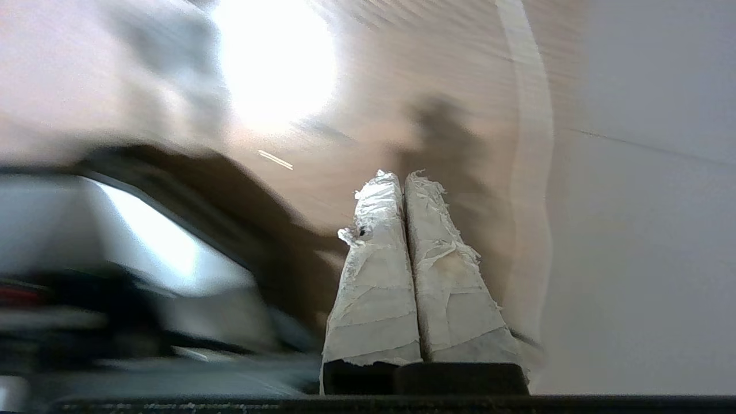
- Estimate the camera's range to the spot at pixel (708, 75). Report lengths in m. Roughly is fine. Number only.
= 0.35
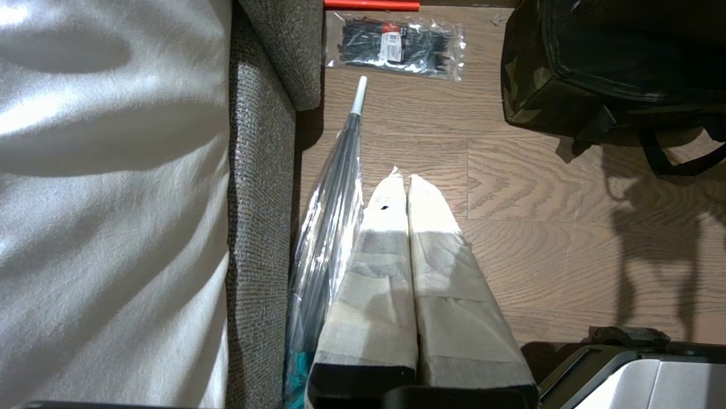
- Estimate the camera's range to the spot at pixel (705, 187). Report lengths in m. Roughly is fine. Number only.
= 0.65
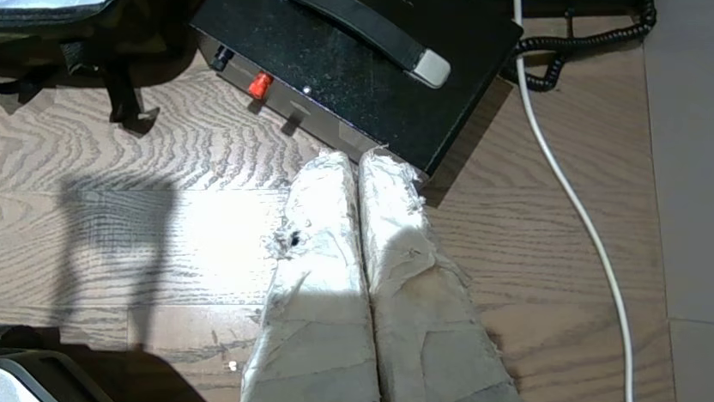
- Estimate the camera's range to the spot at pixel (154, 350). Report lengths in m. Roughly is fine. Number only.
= 0.60
